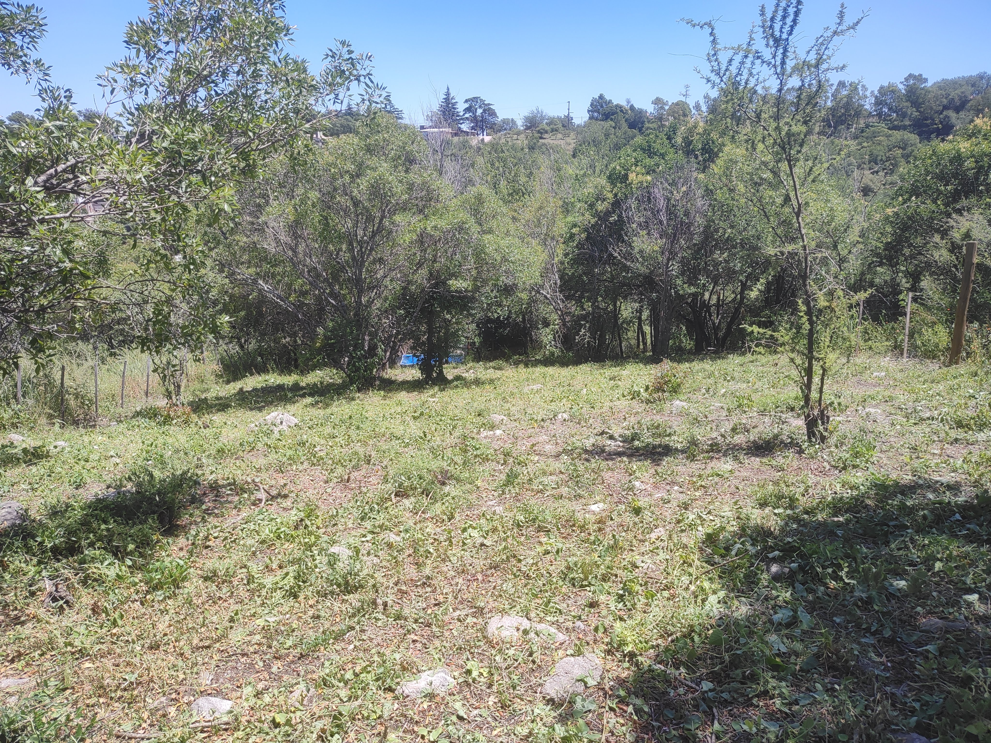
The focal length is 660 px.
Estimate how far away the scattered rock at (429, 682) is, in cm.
263.0
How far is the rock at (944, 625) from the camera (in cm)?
280.0
